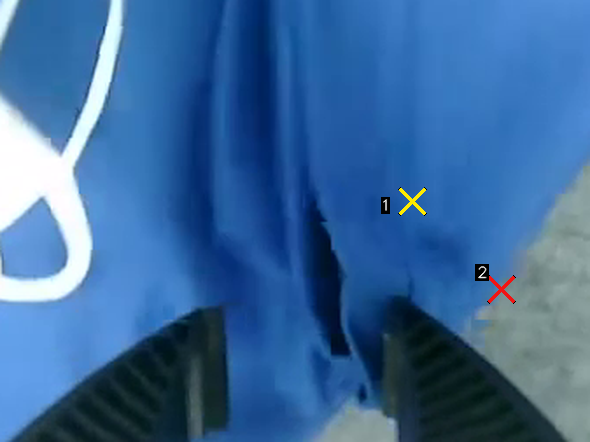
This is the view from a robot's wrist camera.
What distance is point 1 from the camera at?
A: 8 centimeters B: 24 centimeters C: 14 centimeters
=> C: 14 centimeters
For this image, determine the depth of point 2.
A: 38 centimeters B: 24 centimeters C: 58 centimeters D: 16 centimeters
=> D: 16 centimeters
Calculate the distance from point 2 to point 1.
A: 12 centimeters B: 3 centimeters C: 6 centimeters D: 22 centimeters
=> B: 3 centimeters
